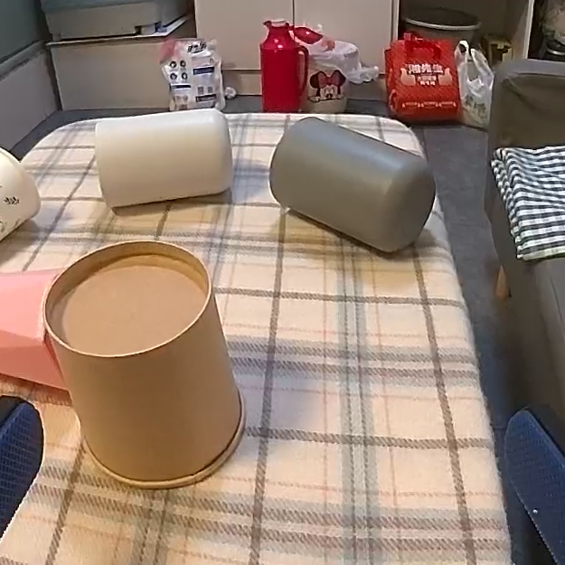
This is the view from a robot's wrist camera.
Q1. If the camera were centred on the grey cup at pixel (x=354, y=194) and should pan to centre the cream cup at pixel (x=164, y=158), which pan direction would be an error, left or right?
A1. Right

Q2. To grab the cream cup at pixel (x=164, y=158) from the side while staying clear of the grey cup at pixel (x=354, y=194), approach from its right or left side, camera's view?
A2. Left

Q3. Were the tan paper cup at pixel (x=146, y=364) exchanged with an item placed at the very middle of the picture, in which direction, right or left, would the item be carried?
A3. Left

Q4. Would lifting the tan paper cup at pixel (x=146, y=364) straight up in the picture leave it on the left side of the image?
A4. Yes

